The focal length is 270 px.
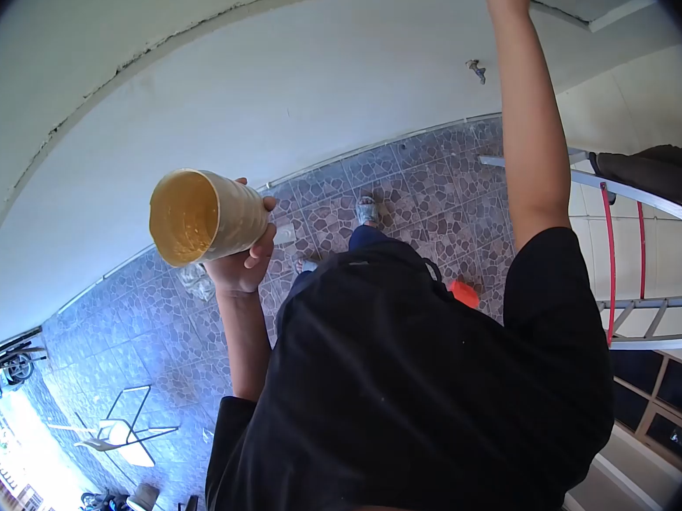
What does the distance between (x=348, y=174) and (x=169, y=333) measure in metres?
1.469

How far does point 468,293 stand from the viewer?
149.9cm

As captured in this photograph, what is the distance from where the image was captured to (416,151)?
141.2 cm

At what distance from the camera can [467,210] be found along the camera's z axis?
1454 millimetres

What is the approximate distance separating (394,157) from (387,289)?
4.130 feet

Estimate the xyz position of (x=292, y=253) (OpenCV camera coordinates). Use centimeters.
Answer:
(-25.7, -1.3, 141.3)

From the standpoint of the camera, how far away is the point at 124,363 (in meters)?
1.402

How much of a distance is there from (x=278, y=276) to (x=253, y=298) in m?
1.089

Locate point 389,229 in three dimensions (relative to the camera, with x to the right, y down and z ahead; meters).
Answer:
(0.261, -0.139, 1.442)

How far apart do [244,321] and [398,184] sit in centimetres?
124.8

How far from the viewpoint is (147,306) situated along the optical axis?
1.383m

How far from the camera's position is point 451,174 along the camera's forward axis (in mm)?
1437

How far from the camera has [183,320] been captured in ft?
4.629

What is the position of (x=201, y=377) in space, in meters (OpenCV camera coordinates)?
(-0.895, 0.787, 1.445)

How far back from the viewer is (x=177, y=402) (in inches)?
56.98

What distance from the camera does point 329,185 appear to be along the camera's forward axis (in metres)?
1.394

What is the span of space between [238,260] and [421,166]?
1337 mm
